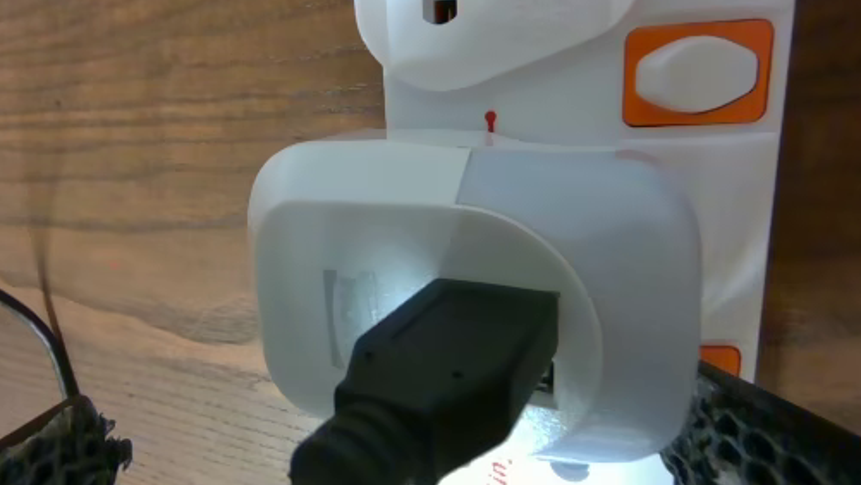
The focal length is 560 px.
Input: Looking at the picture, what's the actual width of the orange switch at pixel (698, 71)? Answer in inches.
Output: About 0.8 in
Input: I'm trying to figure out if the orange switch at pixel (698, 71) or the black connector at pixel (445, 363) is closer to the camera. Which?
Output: The black connector
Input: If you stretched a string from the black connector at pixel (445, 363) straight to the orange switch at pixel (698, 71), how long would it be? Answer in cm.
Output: About 6.6 cm
